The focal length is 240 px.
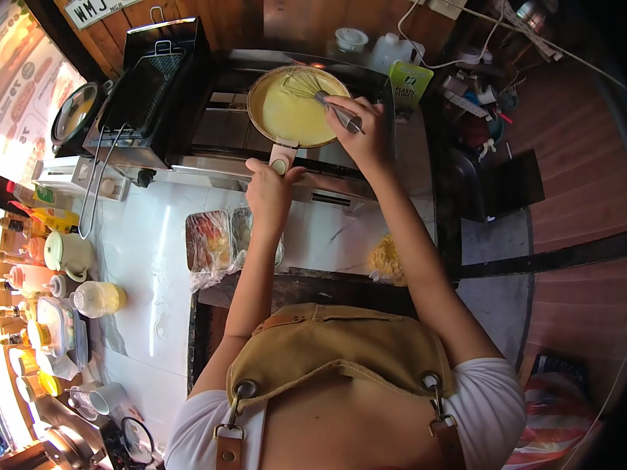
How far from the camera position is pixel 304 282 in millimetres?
543

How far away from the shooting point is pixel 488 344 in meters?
0.213

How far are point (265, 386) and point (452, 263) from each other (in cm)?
58.4

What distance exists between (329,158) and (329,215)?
14.6 cm

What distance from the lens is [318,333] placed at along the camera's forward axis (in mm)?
244

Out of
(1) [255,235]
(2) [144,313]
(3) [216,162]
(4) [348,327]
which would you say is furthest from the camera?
(2) [144,313]

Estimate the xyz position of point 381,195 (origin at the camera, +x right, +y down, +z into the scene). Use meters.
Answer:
(0.102, -0.058, 0.348)

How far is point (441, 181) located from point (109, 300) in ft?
2.997

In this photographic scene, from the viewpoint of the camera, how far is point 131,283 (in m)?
0.495

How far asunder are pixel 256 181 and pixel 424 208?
469 mm

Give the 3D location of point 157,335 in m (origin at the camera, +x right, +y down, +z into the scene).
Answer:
(-0.385, 0.258, 0.478)

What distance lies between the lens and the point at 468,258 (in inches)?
44.12

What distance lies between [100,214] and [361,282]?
0.747 metres

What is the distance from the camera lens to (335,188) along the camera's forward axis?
501mm

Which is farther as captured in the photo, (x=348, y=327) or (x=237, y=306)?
(x=237, y=306)

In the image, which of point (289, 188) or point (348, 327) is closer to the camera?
point (348, 327)

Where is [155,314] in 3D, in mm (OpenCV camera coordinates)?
(-393, 205, 491)

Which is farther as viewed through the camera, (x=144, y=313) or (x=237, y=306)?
(x=144, y=313)

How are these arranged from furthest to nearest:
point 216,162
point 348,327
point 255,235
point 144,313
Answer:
1. point 144,313
2. point 216,162
3. point 255,235
4. point 348,327

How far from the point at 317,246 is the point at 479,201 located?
110.2 cm

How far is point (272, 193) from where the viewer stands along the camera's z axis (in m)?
0.347

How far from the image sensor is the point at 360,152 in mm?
320

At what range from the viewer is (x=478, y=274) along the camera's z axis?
3.723ft
